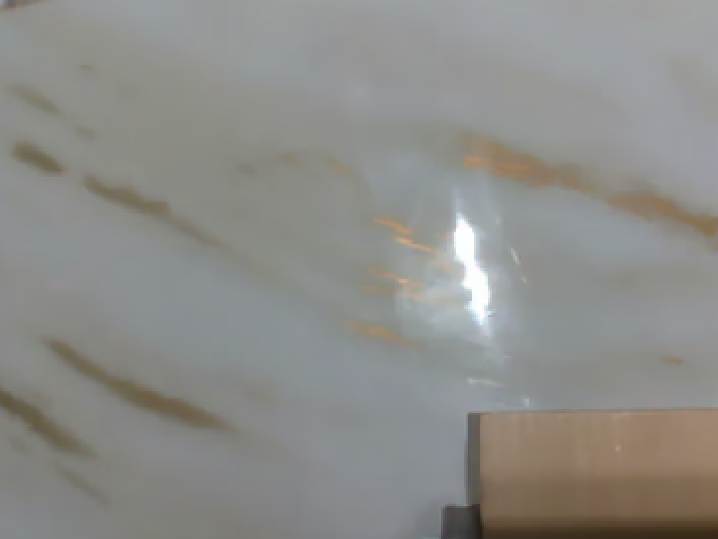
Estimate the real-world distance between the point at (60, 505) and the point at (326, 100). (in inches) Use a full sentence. The vector from the point at (60, 505) to the point at (326, 100) has a length of 6.8 in.
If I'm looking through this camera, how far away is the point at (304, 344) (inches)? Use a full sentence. The point at (304, 344) sits 13.0 in from the camera.
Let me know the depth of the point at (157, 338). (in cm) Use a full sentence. In this image, the depth of the point at (157, 338) is roughly 33.7 cm.
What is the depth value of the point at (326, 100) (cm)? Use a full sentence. From where the picture was taken, the point at (326, 100) is about 34.4 cm away.
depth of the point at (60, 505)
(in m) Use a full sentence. In camera coordinates, the point at (60, 505) has a depth of 0.331 m.
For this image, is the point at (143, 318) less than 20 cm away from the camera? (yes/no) no
